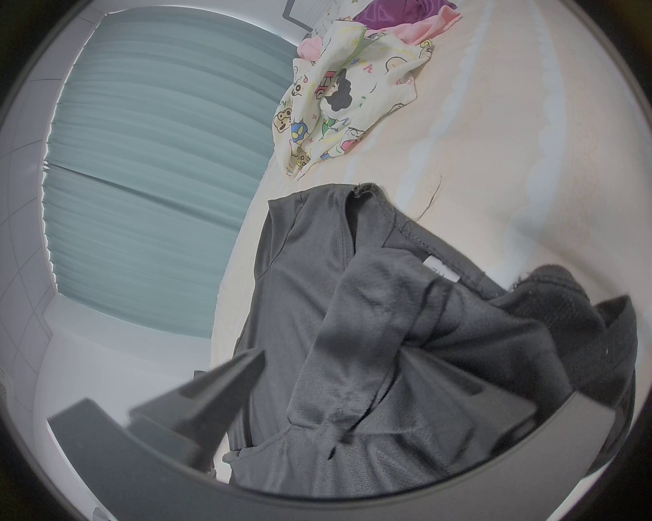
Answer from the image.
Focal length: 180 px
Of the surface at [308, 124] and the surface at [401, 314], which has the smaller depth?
the surface at [401, 314]
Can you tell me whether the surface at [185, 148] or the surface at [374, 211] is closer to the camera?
the surface at [374, 211]
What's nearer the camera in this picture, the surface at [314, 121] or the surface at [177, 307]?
the surface at [314, 121]
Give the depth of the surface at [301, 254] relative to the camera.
20.1 cm
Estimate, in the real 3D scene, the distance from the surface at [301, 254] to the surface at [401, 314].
14.2 cm
